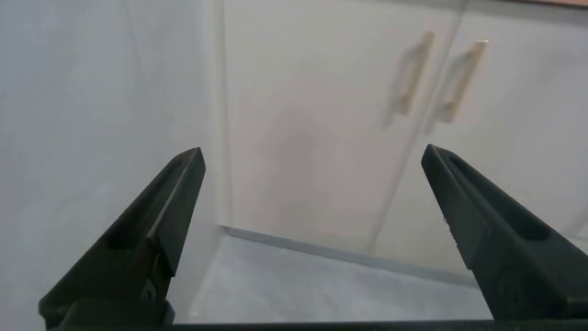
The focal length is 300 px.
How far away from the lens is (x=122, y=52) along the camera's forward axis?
350mm

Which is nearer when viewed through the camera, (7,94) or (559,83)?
(7,94)

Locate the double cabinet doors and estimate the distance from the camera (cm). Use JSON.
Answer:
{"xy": [441, 83], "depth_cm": 52.6}

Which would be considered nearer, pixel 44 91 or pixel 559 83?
pixel 44 91

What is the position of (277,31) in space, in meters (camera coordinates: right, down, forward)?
(-0.027, -0.237, 0.512)

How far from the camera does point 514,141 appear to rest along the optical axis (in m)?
0.576

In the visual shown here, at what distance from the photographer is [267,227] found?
2.679ft

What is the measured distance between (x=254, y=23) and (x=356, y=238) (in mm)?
578

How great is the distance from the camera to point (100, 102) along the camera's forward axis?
334mm

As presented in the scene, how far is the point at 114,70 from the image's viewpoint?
0.345 metres

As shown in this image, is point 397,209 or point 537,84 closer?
point 537,84

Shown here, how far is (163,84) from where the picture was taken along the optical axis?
1.453 feet

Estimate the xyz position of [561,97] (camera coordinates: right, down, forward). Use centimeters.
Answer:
(47.1, -12.6, 51.3)

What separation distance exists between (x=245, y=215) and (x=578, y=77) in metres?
0.735

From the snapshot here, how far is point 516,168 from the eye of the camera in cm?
61.1

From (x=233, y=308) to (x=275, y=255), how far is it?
7.71 inches

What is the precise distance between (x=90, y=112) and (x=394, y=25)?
45.2 centimetres

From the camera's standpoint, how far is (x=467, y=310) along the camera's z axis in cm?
84.7
